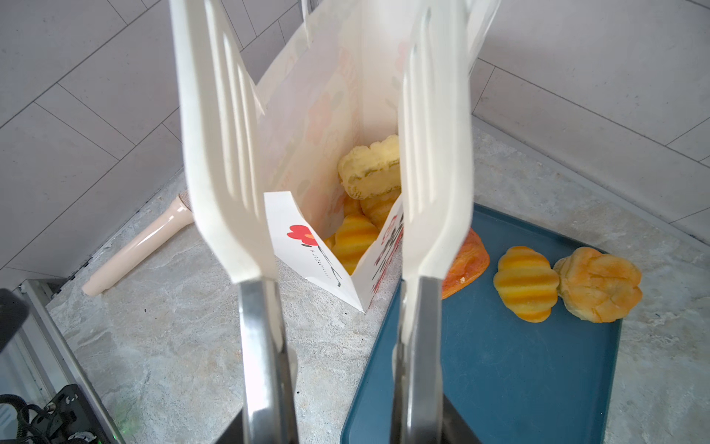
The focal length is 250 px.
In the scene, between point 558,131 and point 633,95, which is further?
point 558,131

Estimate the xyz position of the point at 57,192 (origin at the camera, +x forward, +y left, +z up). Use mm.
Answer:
(414, 471, 75)

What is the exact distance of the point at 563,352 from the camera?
12.56 inches

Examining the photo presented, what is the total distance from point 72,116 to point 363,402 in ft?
1.915

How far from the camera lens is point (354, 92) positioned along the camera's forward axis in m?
0.271

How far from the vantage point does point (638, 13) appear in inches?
10.31

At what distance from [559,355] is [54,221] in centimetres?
79.9

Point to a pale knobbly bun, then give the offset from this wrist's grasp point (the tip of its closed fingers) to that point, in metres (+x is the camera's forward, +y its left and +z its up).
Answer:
[371, 168], offset (0.203, -0.036, 0.128)

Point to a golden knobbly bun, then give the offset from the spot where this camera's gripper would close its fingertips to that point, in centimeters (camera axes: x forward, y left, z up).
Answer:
(600, 289), offset (20.5, -31.2, -0.5)

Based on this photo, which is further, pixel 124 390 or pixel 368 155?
pixel 124 390

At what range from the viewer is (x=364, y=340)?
13.99 inches

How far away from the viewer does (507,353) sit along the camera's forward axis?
1.064 feet

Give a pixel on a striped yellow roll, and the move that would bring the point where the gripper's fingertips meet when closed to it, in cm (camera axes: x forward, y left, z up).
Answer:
(527, 284), offset (21.0, -22.7, -0.1)

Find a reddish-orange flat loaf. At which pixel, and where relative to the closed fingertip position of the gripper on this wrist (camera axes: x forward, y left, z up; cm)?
(466, 265), offset (24.5, -17.0, 1.7)

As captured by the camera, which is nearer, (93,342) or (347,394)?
(347,394)

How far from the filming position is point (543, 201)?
15.14 inches

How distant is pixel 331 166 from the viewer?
0.997 feet

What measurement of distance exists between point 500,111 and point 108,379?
0.750m

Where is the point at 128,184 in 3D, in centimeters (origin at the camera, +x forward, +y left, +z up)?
(48.7, 41.7, 10.1)

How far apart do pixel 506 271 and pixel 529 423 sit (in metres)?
0.170

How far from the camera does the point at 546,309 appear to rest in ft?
1.013
